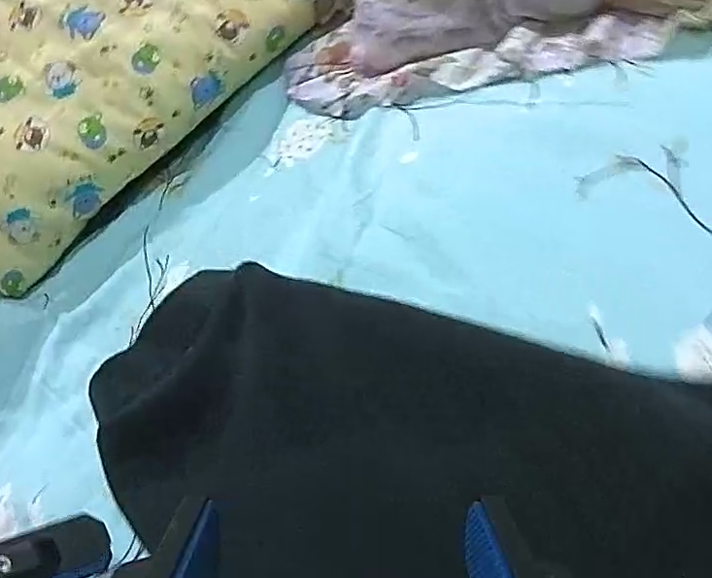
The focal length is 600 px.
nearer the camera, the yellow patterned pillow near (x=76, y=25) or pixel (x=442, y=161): pixel (x=442, y=161)
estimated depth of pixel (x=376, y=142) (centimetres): 38.6
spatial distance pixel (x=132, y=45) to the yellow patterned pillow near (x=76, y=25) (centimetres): 5.6
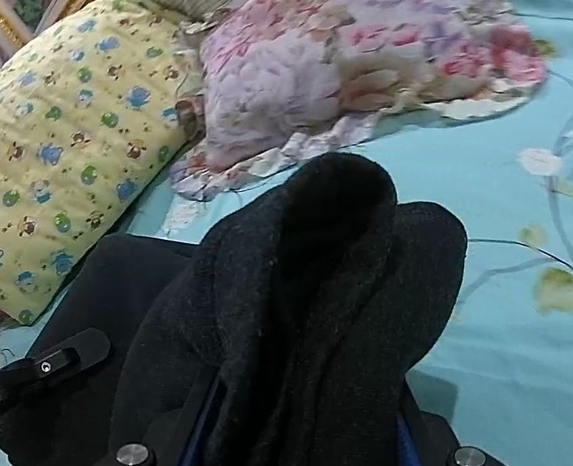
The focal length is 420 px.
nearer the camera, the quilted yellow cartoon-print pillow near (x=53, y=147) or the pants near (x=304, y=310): pants
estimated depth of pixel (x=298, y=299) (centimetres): 11.1
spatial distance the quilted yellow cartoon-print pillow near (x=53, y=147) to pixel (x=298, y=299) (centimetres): 54.8
